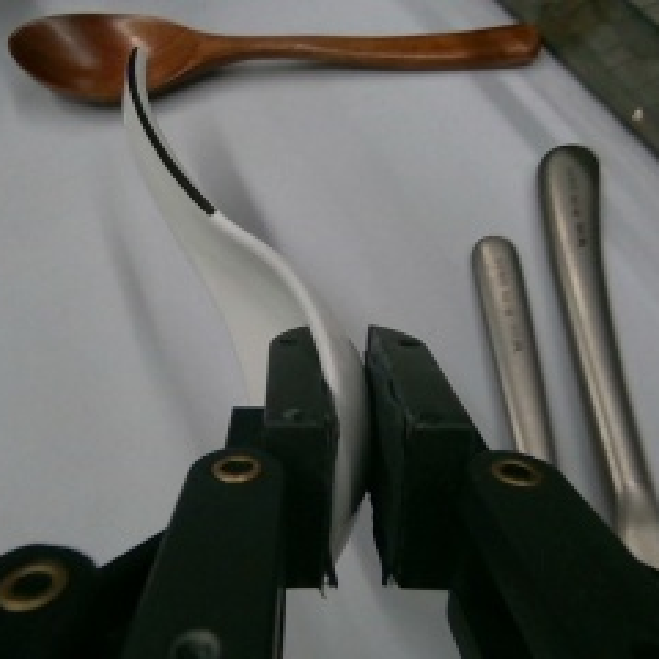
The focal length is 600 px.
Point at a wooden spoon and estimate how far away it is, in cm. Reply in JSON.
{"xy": [70, 48], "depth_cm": 20.9}
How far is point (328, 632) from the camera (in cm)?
13.0
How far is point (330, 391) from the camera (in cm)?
8.6
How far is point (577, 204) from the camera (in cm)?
17.0
